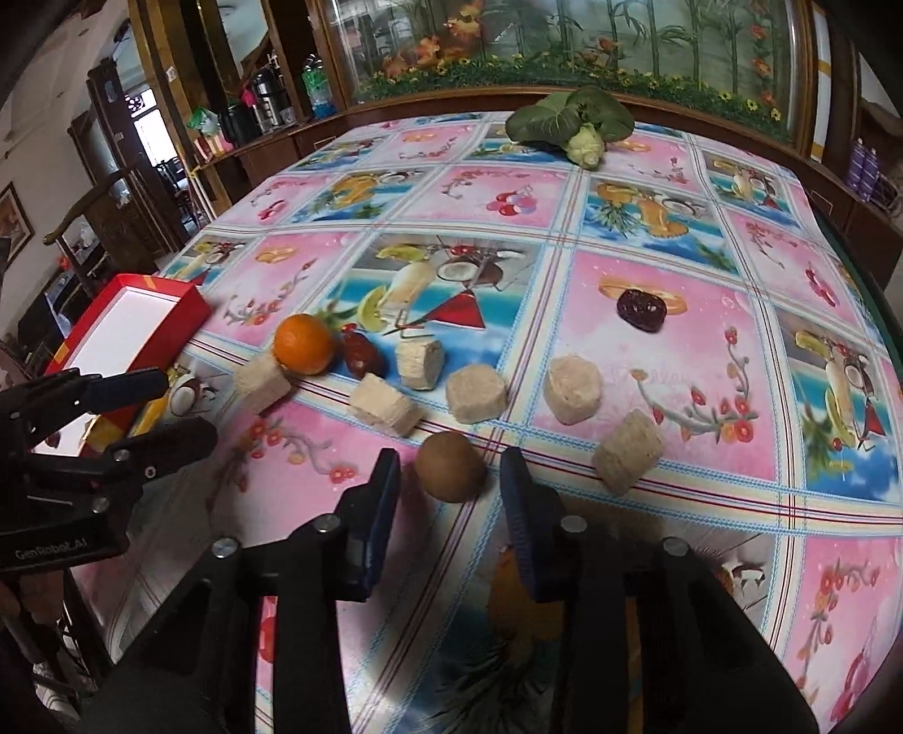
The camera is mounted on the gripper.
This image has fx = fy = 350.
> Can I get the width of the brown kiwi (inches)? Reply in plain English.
About 0.9 in, judging by the image.
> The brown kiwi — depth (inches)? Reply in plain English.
Close to 4.3 in.
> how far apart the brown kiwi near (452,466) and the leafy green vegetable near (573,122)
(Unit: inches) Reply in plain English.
Roughly 13.6 in.
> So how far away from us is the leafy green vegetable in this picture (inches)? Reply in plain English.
10.5 in, roughly.
